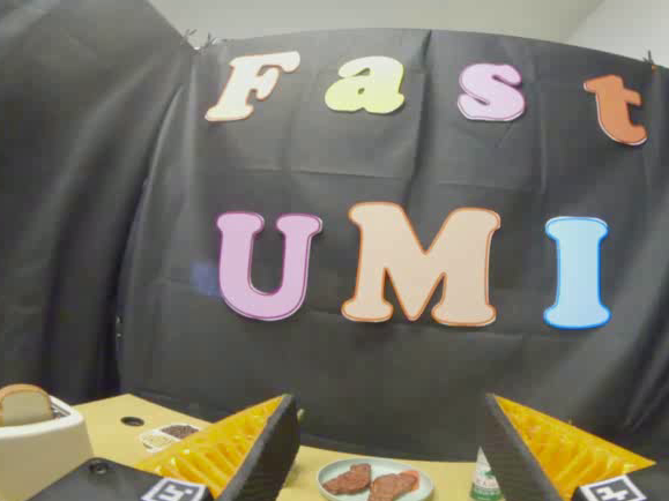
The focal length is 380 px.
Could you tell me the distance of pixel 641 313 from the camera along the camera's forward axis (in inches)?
26.51

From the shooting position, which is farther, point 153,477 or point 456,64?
point 456,64

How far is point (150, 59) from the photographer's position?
1123 millimetres

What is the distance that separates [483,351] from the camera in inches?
31.53

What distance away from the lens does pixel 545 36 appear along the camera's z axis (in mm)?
1903

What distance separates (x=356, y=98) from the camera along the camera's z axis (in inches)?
42.21

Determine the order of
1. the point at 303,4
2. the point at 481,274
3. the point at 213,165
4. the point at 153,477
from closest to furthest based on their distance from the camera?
1. the point at 153,477
2. the point at 481,274
3. the point at 213,165
4. the point at 303,4

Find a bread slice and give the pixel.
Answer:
(21, 404)

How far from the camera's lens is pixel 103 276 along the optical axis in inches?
38.63

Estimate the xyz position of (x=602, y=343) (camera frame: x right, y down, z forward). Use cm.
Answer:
(62.1, 25.7, 70.6)

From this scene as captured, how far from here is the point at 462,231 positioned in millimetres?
882

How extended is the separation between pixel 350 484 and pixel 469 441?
1.216 feet

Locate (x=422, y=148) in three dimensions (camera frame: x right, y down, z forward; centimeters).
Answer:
(23.0, -32.0, 97.5)

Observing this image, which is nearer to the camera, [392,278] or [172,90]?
[392,278]

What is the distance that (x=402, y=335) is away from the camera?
863mm

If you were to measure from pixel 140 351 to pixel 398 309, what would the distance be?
2.517 feet

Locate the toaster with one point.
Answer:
(17, 454)

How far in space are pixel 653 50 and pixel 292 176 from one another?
5.465 feet

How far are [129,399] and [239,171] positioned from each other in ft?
2.668
